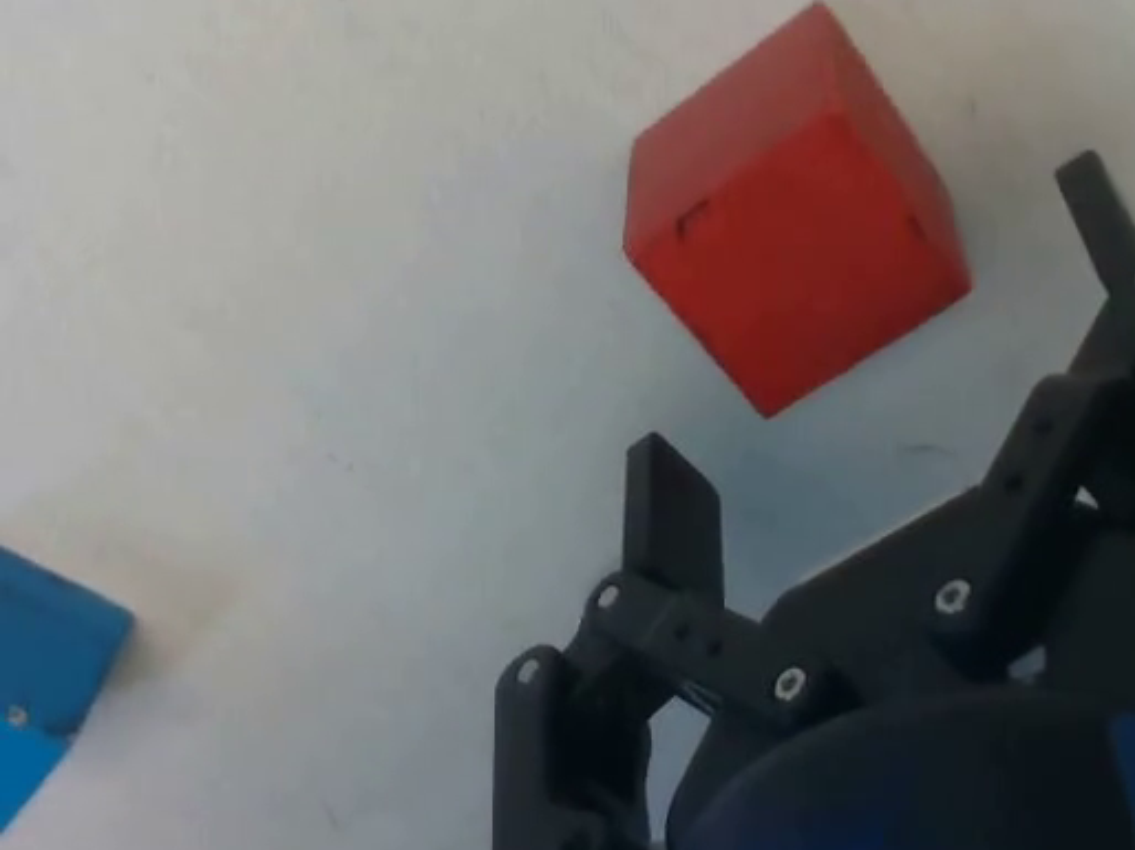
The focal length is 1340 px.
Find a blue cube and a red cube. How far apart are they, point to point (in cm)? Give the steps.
Blue cube: at (47, 670), depth ≈ 35.1 cm
Red cube: at (789, 204), depth ≈ 24.5 cm
Gap in the image plane ≈ 21.0 cm
Depth gap = 35.1 - 24.5 = 10.6 cm
Straight-line distance = √(gap in the image plane² + depth gap²) = √(21.0² + 10.6²) = 23.5 cm
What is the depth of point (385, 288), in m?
0.314
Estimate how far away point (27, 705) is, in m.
0.341
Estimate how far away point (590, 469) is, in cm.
34.7
